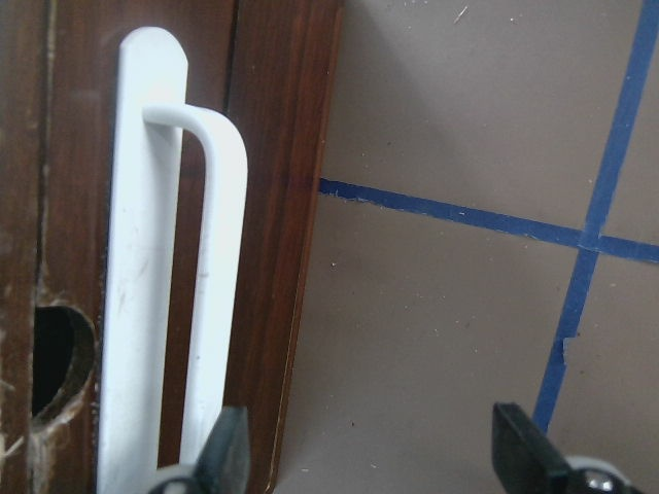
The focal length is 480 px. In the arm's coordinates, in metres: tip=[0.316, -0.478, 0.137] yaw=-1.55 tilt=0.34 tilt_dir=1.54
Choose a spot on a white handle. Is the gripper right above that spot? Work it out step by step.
White handle: at (151, 110)
Going straight down, the gripper lands at: (430, 323)
Gap right in the picture ≈ -0.057 m
Gap up in the picture ≈ 0.101 m
Picture right, in the arm's axes = (cos(yaw), sin(yaw)) = (cos(-1.55), sin(-1.55)) = (0.021, -1.000)
Picture up, in the arm's axes = (-sin(yaw), cos(yaw)) = (1.000, 0.021)
Move = gap right × picture right + gap up × picture up = -0.057 × (0.021, -1.000) + 0.101 × (1.000, 0.021) = (0.100, 0.059) m
New position = tip + move = (0.316, -0.478) + (0.100, 0.059) = (0.416, -0.419) m
Distance to move = √(0.100² + 0.059²) = 0.116 m
Lined up (within 0.02 m)? 0.116 ≥ 0.02, so no
